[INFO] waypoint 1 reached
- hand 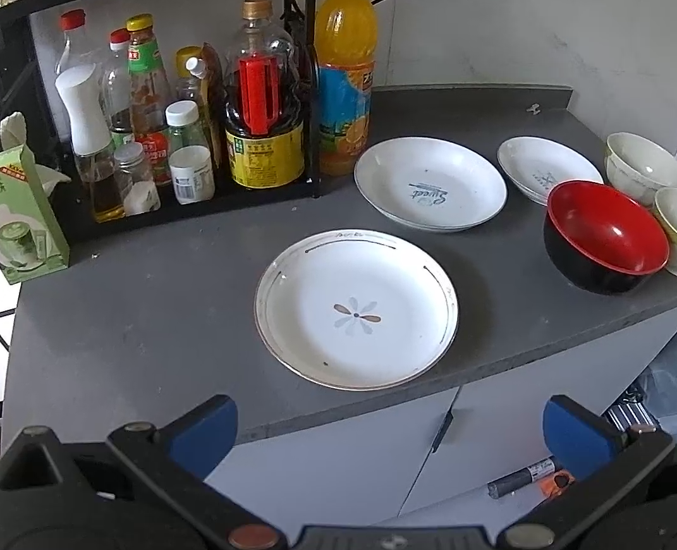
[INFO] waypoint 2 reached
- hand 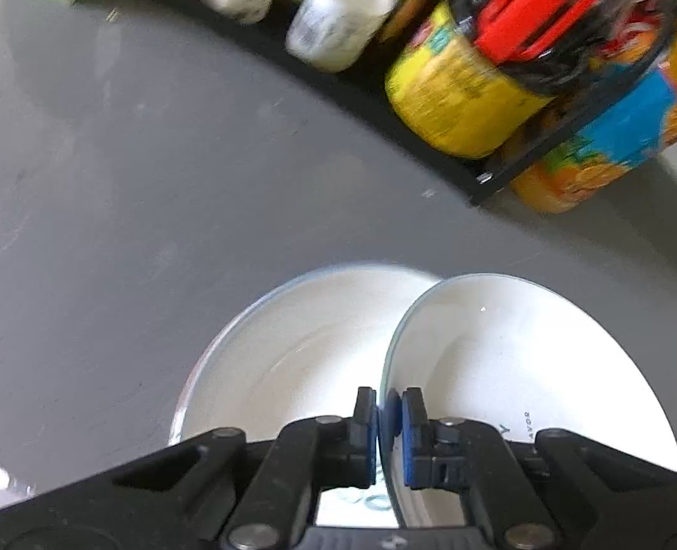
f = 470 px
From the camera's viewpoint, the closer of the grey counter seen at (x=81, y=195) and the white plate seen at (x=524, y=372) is the white plate.
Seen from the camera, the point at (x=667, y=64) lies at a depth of 22.0 cm.
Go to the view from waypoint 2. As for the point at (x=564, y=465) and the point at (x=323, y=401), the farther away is the point at (x=323, y=401).
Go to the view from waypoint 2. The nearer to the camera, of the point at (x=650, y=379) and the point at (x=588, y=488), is the point at (x=588, y=488).
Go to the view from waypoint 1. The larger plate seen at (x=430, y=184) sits 64.7 cm from the camera.
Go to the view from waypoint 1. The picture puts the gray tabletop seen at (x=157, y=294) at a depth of 50.6 cm.
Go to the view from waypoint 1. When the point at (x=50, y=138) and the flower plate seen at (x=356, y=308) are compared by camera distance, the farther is the point at (x=50, y=138).
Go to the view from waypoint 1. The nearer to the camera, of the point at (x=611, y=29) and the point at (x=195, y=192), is the point at (x=195, y=192).
